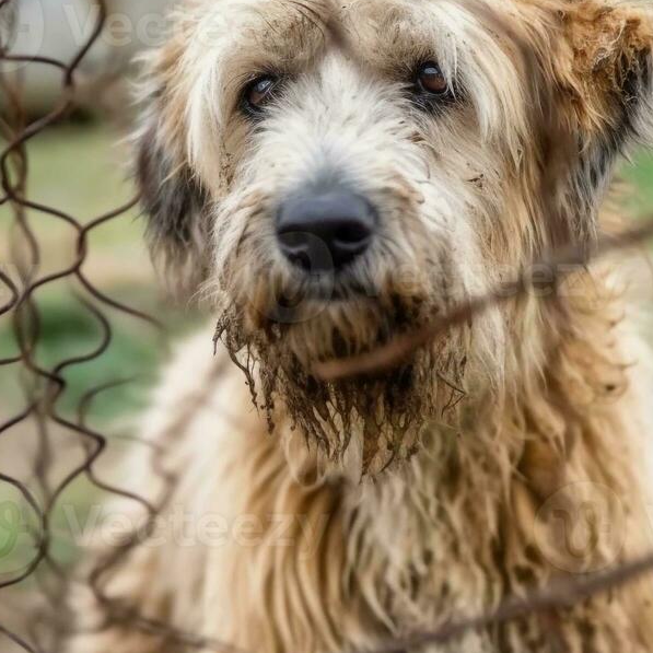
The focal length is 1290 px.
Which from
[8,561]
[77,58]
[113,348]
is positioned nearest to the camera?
[77,58]

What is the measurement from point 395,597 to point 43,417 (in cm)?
78

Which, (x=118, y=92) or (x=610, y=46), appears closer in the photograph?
(x=610, y=46)

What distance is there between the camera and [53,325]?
726 centimetres

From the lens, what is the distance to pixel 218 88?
253 cm

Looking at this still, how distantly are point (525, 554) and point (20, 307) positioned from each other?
108 centimetres

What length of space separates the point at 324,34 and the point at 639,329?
102 centimetres

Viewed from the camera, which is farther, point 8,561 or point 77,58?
point 8,561

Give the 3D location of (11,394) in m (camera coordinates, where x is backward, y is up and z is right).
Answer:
(-6.92, -0.36, -1.67)

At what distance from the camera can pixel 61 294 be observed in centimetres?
808

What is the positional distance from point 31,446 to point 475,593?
3755 millimetres

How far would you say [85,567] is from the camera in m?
3.74

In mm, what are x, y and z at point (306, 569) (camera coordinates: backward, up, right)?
(-2593, -487, -39)

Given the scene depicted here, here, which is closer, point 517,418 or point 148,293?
point 517,418

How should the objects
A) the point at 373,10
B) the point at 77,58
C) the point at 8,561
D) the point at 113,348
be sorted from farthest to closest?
the point at 113,348 → the point at 8,561 → the point at 373,10 → the point at 77,58

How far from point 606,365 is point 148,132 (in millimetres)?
1132

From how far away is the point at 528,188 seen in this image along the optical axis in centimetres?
253

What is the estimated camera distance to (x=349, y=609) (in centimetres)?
258

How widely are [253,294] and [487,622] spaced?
94 centimetres

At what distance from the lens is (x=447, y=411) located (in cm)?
245

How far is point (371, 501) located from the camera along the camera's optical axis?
102 inches

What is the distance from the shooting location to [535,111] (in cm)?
249

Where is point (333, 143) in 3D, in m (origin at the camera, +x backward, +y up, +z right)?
(-2.23, 0.32, 0.01)
